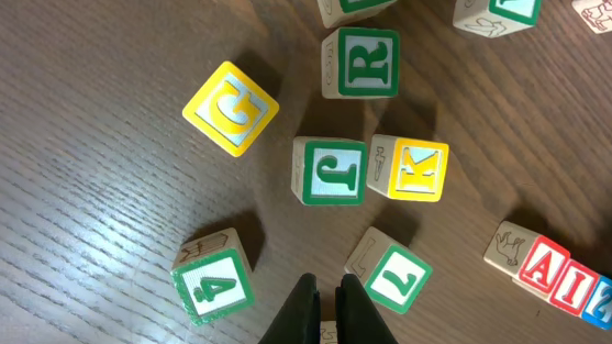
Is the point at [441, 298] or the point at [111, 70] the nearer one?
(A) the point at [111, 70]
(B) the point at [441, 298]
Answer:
(A) the point at [111, 70]
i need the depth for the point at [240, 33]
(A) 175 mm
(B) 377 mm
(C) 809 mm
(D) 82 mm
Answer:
(A) 175 mm
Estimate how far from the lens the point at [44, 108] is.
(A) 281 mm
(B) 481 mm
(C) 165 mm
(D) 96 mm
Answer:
(C) 165 mm
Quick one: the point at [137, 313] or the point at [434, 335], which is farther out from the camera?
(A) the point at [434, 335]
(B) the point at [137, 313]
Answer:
(A) the point at [434, 335]
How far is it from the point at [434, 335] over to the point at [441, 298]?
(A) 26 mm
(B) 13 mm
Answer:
(A) 26 mm
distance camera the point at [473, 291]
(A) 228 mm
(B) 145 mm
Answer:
(A) 228 mm
